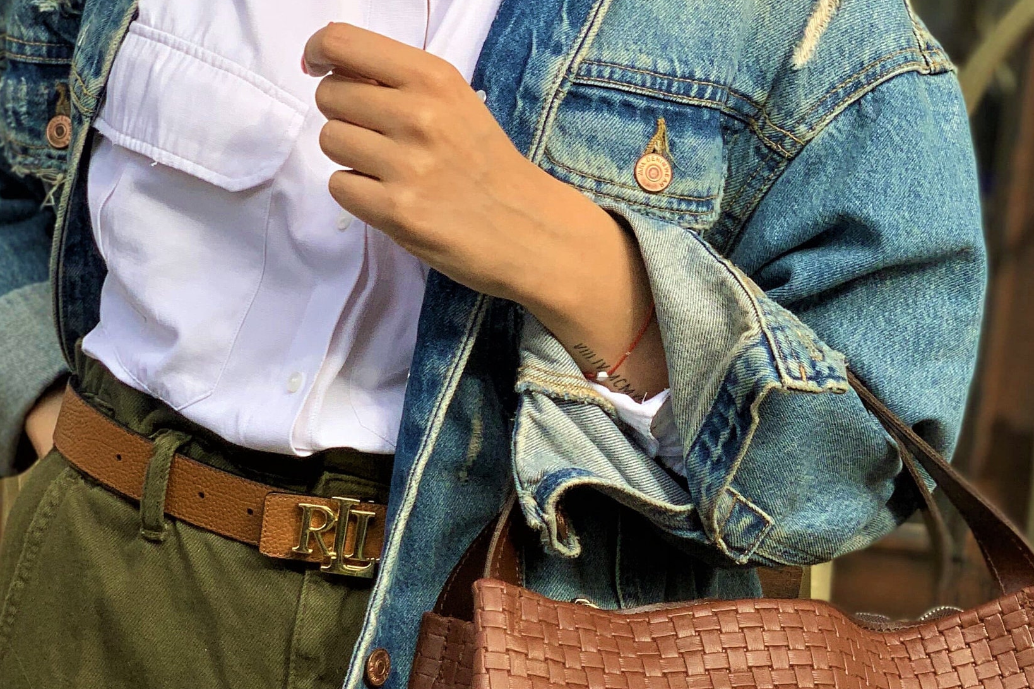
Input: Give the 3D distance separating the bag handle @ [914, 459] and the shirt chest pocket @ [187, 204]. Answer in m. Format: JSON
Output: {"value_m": 0.36}
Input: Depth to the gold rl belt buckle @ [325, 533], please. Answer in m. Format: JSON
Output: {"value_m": 1.38}
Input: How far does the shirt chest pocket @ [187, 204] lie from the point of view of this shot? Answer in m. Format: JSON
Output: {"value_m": 1.38}
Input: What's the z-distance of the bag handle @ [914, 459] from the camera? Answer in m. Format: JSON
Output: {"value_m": 1.38}
